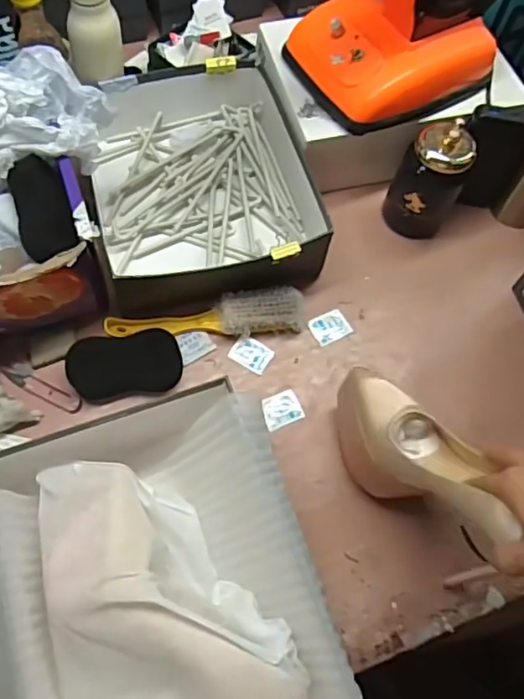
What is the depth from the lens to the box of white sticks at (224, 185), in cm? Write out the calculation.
Opposite edges: (167, 69), (211, 301)
Real size parallel to the image plane ≈ 30.3 cm
Apparent size = √((211 - 167)² + (301 - 69)²) = 236 px
Focal length ≈ 610 px
Distance = focal length · real size / apparent size = 610 · 30.3 / 236 = 78.3 cm
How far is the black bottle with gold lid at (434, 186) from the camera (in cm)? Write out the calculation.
Opposite edges: (459, 119), (401, 236)
Real size parallel to the image plane ≈ 15.7 cm
Apparent size = √((459 - 401)² + (236 - 119)²) = 131 px
Distance = focal length · real size / apparent size = 610 · 15.7 / 131 = 73.1 cm
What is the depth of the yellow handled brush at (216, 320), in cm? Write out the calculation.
Opposite edges: (104, 322), (303, 308)
Real size parallel to the image plane ≈ 23.3 cm
Apparent size = √((303 - 104)² + (322 - 308)²) = 199 px
Distance = focal length · real size / apparent size = 610 · 23.3 / 199 = 71.4 cm
